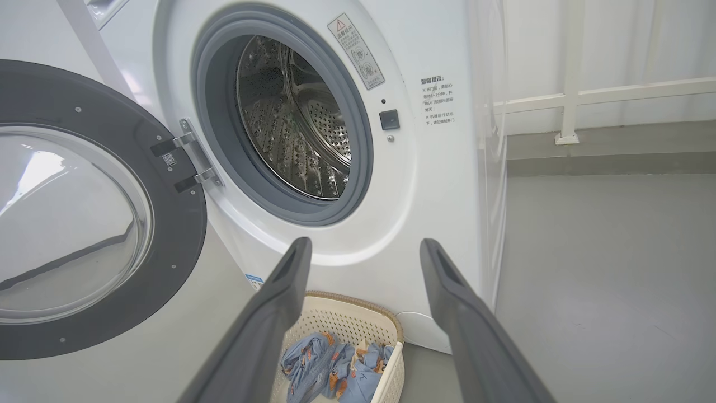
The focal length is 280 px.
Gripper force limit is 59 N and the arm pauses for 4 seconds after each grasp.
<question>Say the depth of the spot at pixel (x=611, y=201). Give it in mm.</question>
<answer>789 millimeters.</answer>
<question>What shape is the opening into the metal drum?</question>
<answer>Round</answer>
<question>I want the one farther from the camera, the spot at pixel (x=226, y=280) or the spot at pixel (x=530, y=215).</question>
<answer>The spot at pixel (x=226, y=280).</answer>
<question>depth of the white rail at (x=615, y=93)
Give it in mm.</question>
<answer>882 millimeters.</answer>
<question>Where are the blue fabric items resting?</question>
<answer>The blue fabric items are in the cream-coloured basket on the floor.</answer>
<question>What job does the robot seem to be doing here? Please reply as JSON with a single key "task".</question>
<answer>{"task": "doing laundry with a front-loading washing machine"}</answer>
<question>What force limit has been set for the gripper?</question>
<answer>The gripper force limit is set to 59 N.</answer>
